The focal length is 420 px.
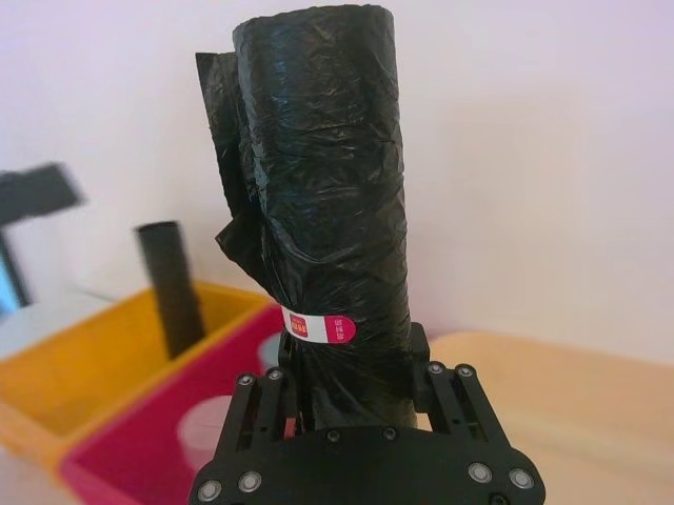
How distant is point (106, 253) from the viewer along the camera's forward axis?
62.2cm

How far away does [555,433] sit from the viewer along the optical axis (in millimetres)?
338

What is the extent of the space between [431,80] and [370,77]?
0.23 m

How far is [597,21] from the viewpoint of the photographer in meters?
0.25

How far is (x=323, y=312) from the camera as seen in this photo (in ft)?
0.43

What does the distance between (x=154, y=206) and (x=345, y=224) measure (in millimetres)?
476

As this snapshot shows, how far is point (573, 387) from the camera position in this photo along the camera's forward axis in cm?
32.9

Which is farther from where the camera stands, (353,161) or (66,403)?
(66,403)

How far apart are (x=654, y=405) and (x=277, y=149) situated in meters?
0.35

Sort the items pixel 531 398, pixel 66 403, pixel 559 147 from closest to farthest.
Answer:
1. pixel 559 147
2. pixel 531 398
3. pixel 66 403

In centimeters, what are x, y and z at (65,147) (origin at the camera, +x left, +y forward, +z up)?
(38.8, 58.3, 15.0)

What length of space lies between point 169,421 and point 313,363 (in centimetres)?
25.7

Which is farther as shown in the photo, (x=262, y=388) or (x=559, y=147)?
(x=559, y=147)

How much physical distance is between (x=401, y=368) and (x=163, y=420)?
0.27 meters

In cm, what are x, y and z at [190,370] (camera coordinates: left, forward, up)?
(12.9, 35.7, -10.2)

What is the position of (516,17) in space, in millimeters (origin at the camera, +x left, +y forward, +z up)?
(-117, 270, 156)

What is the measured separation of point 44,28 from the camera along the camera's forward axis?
51.2 cm

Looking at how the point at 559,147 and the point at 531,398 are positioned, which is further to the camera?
the point at 531,398

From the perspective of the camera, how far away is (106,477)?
295mm

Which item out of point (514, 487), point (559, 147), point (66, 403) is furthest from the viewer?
point (66, 403)

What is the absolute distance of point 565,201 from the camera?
0.30m

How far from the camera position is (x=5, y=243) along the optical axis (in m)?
0.78

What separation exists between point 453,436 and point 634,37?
10.57 inches
